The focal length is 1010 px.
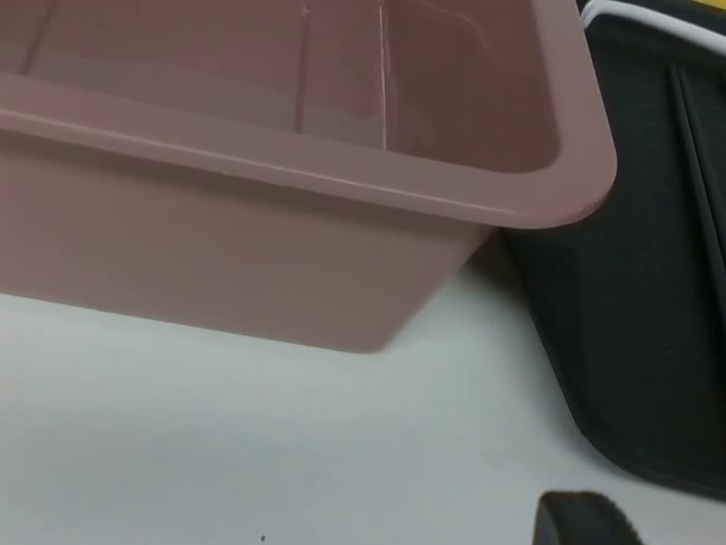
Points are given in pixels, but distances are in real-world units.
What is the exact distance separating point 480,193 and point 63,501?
12.1 centimetres

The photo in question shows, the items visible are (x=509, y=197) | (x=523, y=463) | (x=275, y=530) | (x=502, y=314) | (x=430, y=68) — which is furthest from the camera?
(x=430, y=68)

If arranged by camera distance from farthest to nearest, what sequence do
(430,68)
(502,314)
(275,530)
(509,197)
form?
(430,68) > (502,314) > (275,530) > (509,197)

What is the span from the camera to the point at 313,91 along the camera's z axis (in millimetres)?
391

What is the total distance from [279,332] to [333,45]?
0.172 metres

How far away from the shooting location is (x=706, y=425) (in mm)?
312

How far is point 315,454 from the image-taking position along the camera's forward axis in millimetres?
268

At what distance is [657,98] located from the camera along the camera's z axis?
17.90 inches

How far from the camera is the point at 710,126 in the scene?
44.9 cm

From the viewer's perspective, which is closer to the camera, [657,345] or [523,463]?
[523,463]

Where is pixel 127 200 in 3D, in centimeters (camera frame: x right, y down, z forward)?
(-5.5, -1.7, 23.5)

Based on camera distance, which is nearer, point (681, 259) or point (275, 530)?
point (275, 530)

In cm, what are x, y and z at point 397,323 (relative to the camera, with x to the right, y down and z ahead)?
(1.0, 1.4, 28.2)

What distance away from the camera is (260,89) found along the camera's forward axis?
1.257 feet

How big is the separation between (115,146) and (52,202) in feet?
0.134

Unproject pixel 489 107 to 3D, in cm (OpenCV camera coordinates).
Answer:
(3.6, -4.8, 30.0)

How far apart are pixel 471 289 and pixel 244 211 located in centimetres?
11.8

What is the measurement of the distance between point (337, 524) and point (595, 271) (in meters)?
0.146

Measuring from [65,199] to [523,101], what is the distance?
0.123 m

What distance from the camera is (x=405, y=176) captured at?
0.218m

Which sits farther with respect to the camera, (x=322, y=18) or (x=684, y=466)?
(x=322, y=18)

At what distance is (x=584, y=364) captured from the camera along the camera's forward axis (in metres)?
0.315

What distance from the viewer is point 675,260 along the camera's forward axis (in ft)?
1.217
